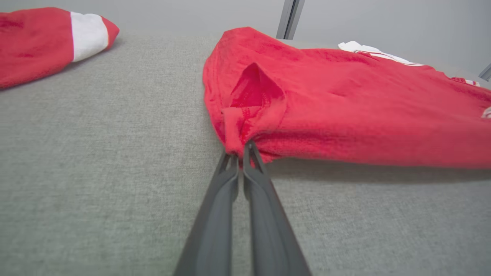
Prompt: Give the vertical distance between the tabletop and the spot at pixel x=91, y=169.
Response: 0.0 cm

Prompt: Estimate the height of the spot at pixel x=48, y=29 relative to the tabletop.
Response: 2.2 cm

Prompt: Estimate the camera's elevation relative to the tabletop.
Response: 12.6 cm

